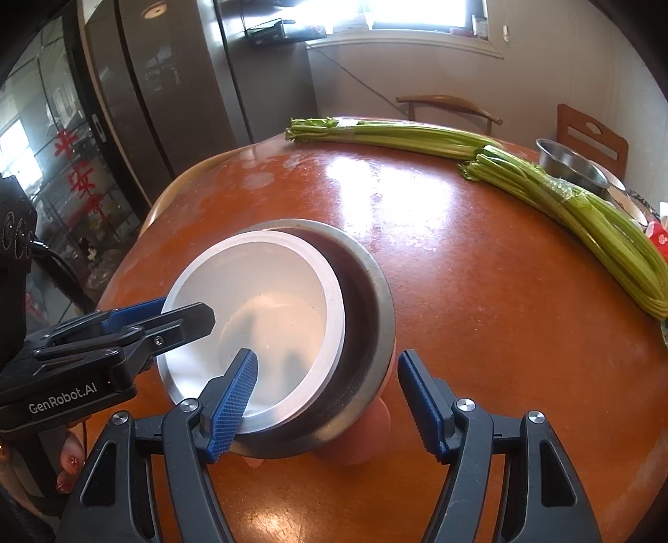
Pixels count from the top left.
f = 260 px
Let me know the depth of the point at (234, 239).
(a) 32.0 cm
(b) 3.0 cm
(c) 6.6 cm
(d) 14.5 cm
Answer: d
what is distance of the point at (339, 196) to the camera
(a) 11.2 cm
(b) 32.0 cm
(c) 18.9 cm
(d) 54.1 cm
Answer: b
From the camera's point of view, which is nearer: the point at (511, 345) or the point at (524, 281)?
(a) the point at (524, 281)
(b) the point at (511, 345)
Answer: b
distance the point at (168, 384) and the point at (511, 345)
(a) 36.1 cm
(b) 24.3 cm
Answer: b
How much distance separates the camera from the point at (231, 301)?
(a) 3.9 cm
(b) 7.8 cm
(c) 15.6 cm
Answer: c
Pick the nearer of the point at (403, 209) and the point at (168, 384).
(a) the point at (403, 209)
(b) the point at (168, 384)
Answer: b
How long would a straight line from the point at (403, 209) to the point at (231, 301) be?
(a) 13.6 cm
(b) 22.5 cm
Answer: b
